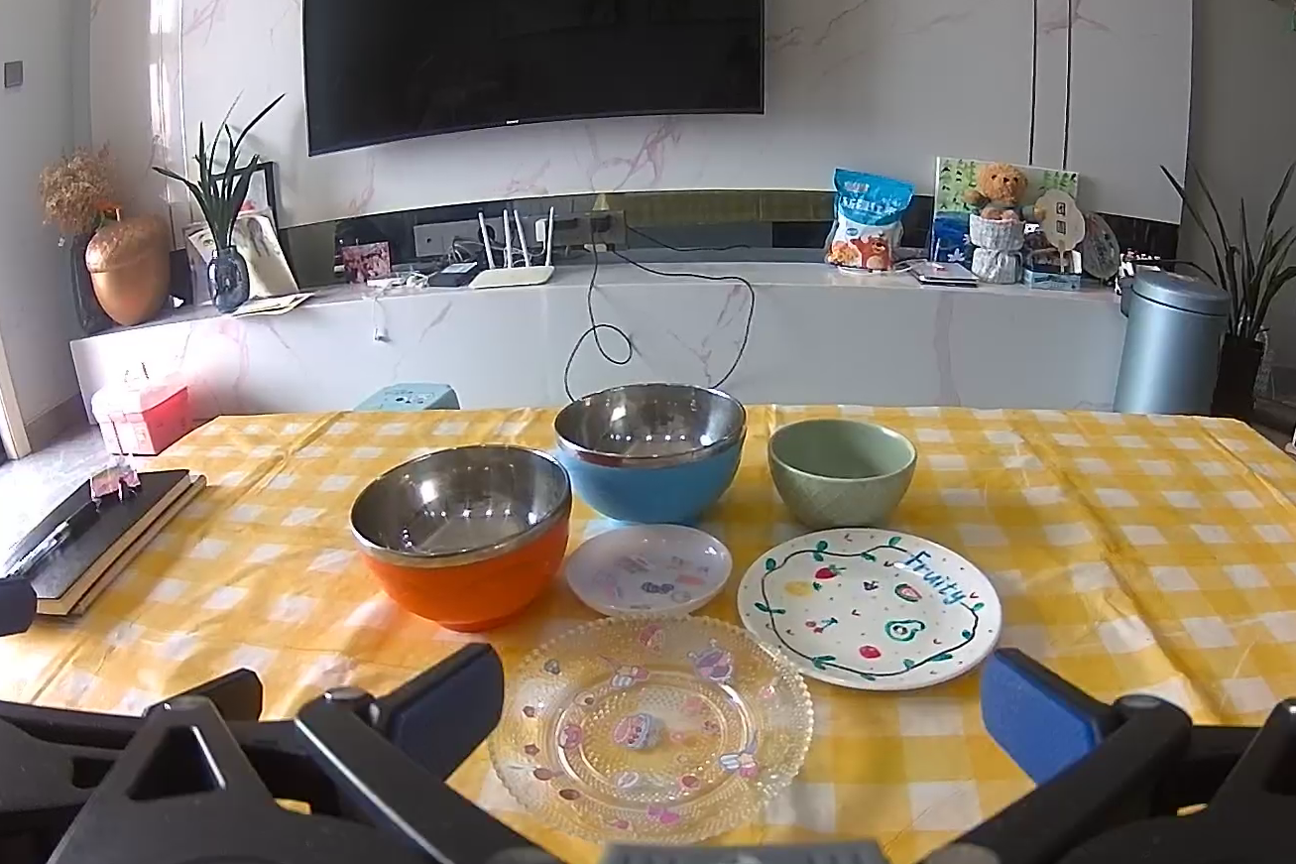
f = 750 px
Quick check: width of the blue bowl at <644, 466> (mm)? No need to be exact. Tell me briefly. Somewhere near 107 mm.
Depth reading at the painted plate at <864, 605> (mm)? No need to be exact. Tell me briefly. Close to 389 mm.
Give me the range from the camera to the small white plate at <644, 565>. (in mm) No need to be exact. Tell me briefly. Close to 427 mm.
